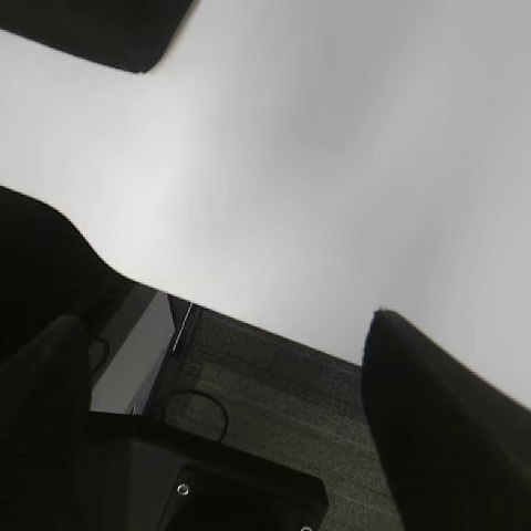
Input: How far do you have to raise or lower the gripper, in its own frame, to point straight at the black bag at (97,29)? A rough figure will do.
Output: Up: 59 mm
Input: left/right distance from the fingertips to the black bag at (97,29)
A rough figure will do.
Output: Left: 59 mm
Input: What is the forward (approach-axis) distance from the jaw tips to the black bag at (97,29)? A rough figure will do.
Output: 186 mm
